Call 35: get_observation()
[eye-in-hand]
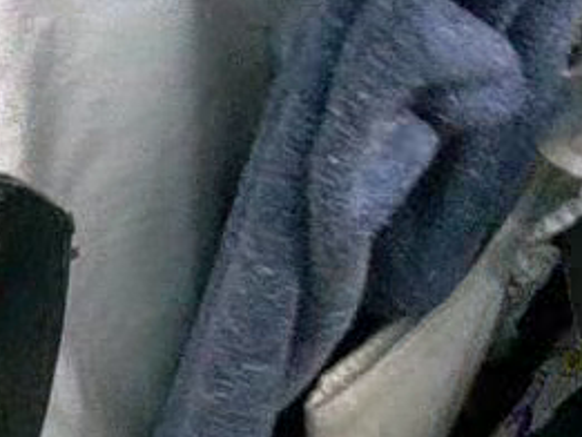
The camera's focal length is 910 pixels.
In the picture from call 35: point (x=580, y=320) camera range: 104 mm
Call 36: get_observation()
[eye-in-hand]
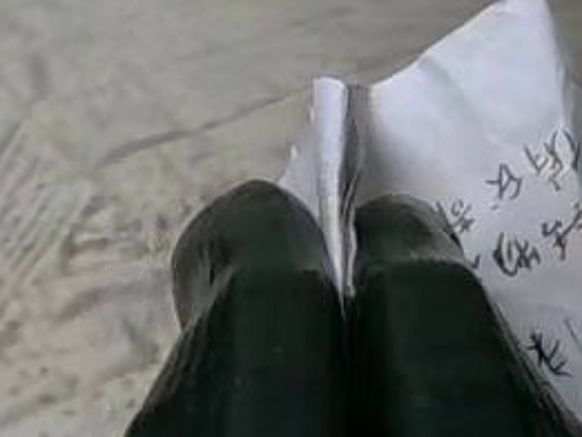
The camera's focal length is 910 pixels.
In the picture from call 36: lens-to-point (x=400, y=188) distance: 111 mm
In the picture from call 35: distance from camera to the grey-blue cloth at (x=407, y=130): 124 mm
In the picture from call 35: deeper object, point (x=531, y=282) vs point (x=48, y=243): Point (x=531, y=282)
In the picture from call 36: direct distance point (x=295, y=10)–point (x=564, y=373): 771 mm
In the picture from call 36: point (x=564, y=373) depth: 103 mm
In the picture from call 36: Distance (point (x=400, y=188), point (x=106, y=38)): 729 mm
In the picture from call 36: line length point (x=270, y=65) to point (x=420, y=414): 721 mm
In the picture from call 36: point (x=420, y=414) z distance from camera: 65 mm
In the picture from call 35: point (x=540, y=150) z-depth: 163 mm
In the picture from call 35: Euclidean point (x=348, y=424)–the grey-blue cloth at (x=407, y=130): 105 mm
